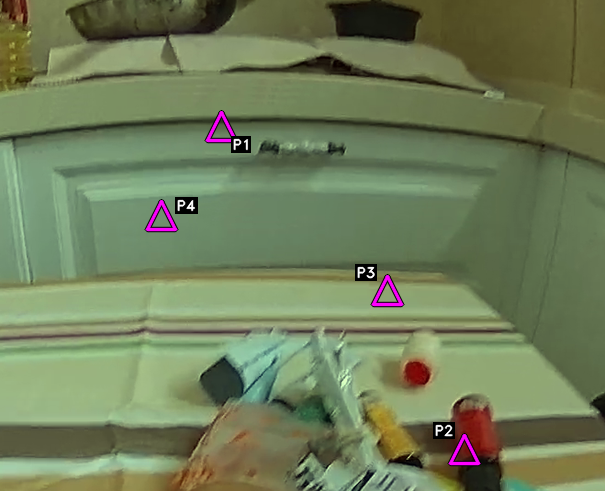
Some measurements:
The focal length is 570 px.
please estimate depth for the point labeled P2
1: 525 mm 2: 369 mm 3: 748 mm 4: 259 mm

4

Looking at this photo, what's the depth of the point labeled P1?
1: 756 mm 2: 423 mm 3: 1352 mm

1

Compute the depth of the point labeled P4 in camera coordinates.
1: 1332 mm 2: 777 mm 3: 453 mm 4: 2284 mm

2

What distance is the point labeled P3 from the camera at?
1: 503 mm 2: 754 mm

1

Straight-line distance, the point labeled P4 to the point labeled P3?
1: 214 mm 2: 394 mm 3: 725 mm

2

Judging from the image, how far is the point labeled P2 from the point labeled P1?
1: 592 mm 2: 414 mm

1

